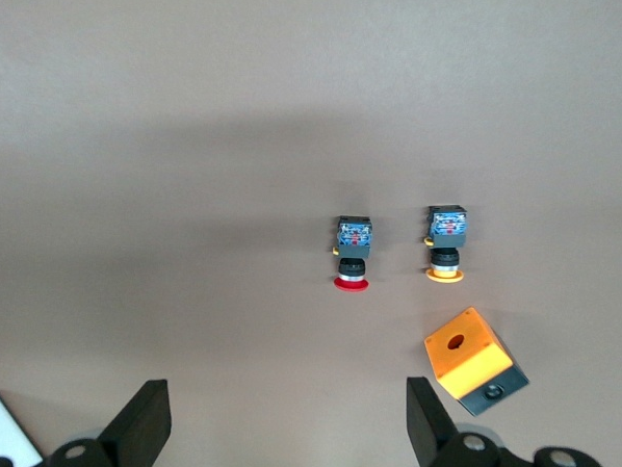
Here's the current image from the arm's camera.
(1) Depth estimate for the spot at pixel (135, 326), please. Answer in a sentence.
Solution: In this image, the depth of the spot at pixel (135, 326) is roughly 0.503 m.
(2) Find the cube and give the pixel. Not visible? Then just say "none".
Solution: (468, 354)
(3) Of the spot at pixel (473, 51) and the spot at pixel (542, 343), which is a longer way from the camera? Answer in a sentence.
Solution: For the spot at pixel (473, 51) versus the spot at pixel (542, 343), the deeper object is the spot at pixel (542, 343).
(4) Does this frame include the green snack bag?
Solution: nope
(5) Give the pixel coordinates of the yellow-capped button. Not visible? Then just say "none".
Solution: (446, 247)
